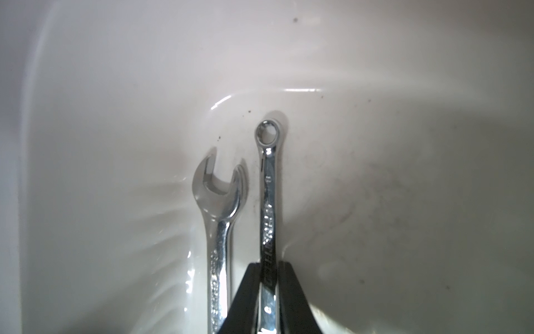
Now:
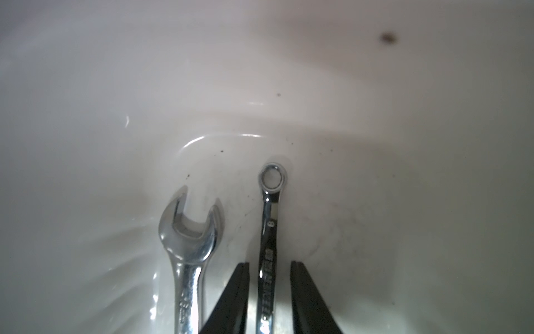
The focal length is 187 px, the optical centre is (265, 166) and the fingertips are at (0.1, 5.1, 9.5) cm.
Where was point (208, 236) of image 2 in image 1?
[233, 194]
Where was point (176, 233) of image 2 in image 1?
[206, 190]
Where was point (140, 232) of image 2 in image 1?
[176, 189]
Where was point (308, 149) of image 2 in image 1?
[340, 105]
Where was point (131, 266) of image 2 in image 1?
[170, 217]
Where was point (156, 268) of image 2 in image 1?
[192, 222]
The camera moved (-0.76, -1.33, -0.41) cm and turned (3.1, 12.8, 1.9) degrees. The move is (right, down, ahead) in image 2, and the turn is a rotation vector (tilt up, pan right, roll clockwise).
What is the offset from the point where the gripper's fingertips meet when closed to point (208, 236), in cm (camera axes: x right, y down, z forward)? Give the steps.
Match in image 1: (233, 194)
Lens distortion: small, but non-square pixels can throw off triangulation
Depth by eye ≈ 9.8 cm
Right of the camera ≈ -3.0 cm
Down from the camera ≈ 3.4 cm
Offset = (right, down, depth) - fingertips = (-3.0, 3.4, 9.8) - (0.1, 5.1, 9.5) = (-3.1, -1.7, 0.3) cm
Between the fingers? maybe
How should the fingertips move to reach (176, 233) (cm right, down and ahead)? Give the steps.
Match in image 1: (206, 190)
Lens distortion: small, but non-square pixels can throw off triangulation
Depth by eye ≈ 9.9 cm
Right of the camera ≈ -4.7 cm
Down from the camera ≈ 3.3 cm
Offset = (right, down, depth) - fingertips = (-4.7, 3.3, 9.9) - (0.1, 5.1, 9.5) = (-4.8, -1.8, 0.4) cm
Between the fingers? maybe
